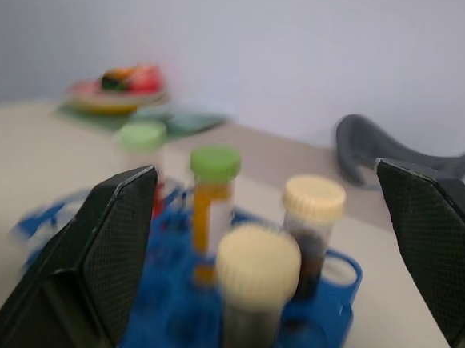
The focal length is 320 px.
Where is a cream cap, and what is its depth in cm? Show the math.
Position in the image: (258, 259)
Opposite edges: (251, 310), (263, 227)
Size in pixels = √((263 − 251)² + (310 − 227)²) = 84 px
Physical size ≈ 3.2 cm
Distance from the camera = focal length × physical size / size in pixels = 320 × 3.2 / 84 = 12.2 cm
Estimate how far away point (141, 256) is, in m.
0.082
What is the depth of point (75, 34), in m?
0.837
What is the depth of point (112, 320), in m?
0.065
